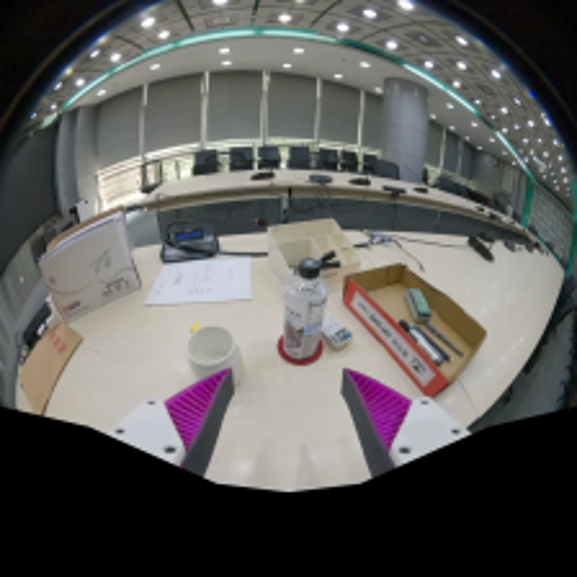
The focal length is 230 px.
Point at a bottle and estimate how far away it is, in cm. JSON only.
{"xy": [305, 292], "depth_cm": 32.9}
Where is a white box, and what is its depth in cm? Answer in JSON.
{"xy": [289, 245], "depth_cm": 61.3}
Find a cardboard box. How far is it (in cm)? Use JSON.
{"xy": [379, 318], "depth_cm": 44.0}
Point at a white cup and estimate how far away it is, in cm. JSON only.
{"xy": [212, 349], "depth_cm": 38.2}
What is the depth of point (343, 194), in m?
1.789
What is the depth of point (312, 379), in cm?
37.8
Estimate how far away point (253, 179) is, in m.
1.814
